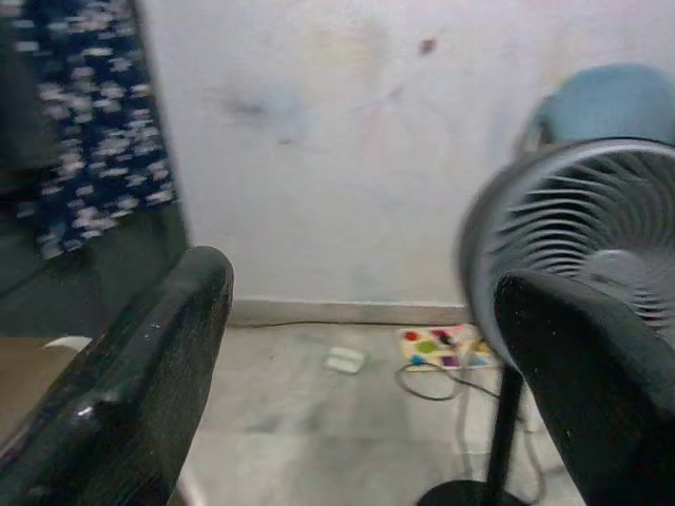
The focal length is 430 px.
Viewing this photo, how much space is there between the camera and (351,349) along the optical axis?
4.090 ft

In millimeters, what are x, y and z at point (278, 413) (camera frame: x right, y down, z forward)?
(-154, 399, 1054)

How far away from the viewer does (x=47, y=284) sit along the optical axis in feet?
2.68

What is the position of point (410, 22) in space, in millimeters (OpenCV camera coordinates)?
(164, -542, 1009)

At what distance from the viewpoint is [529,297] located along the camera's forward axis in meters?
0.09

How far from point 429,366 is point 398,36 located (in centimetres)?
85.1

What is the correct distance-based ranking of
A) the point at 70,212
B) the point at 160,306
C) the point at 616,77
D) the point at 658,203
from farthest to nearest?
the point at 616,77 > the point at 70,212 > the point at 658,203 > the point at 160,306

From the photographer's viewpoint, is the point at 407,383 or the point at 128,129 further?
the point at 407,383

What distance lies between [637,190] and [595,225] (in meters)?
0.05

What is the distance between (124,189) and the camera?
3.089 ft

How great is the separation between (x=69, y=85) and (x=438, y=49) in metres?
0.80

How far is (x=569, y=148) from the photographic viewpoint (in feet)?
1.23

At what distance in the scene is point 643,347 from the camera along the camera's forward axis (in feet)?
0.21

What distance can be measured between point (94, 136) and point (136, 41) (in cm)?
24.4

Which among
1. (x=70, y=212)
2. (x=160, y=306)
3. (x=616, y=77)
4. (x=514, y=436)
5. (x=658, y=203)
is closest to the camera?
(x=160, y=306)

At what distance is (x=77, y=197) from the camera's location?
0.81 metres

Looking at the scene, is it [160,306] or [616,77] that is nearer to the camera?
[160,306]

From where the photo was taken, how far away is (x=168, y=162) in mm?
1002

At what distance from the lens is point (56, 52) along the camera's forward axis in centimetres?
76.2

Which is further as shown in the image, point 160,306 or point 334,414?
point 334,414

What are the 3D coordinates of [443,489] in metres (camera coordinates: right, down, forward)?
(0.204, 0.475, 0.853)

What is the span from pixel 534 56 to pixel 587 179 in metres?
0.79

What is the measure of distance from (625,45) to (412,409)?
987mm
